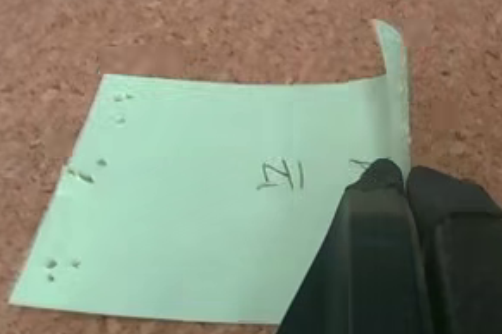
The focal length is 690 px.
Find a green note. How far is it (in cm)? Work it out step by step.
Position in the image: (197, 197)
Edges: (39, 230), (407, 155)
Apparent size = √((407 - 39)² + (230 - 155)²) = 376 px
Physical size ≈ 6.5 cm
Distance = focal length × physical size / apparent size = 690 × 6.5 / 376 = 11.9 cm
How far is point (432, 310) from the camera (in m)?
0.07
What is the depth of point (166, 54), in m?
0.14
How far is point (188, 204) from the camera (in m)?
0.12
